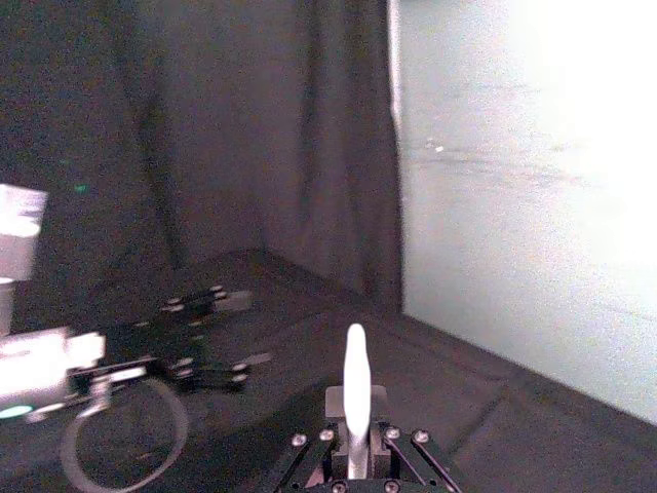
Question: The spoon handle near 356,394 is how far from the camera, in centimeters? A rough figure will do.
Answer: 14 centimeters

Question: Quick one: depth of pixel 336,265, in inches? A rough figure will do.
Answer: 37 inches

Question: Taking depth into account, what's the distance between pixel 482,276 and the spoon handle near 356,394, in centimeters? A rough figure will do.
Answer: 73 centimeters

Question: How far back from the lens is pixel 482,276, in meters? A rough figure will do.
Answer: 0.81 meters

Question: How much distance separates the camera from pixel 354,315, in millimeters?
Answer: 579 millimeters

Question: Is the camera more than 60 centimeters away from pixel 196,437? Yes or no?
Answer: no

